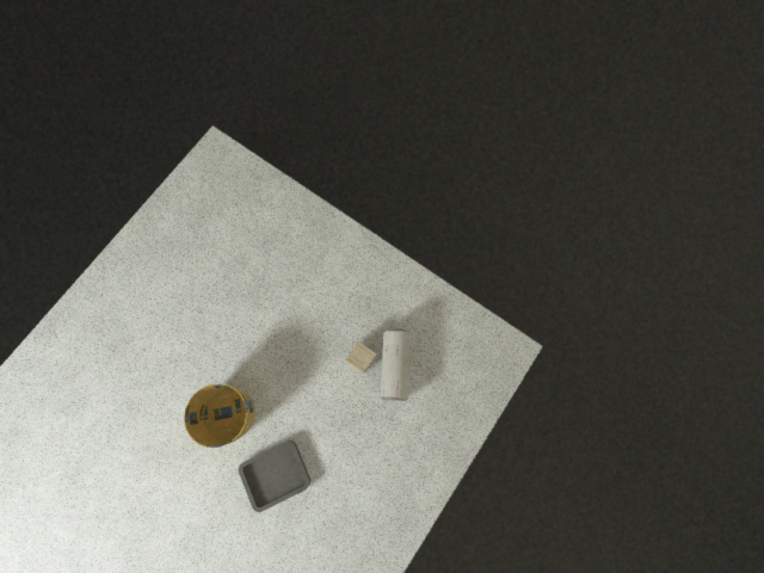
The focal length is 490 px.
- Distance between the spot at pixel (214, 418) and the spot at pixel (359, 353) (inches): 12
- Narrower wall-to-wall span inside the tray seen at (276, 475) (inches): 3
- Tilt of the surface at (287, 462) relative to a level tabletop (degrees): 0
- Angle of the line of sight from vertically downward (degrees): 14
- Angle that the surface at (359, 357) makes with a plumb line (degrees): 90
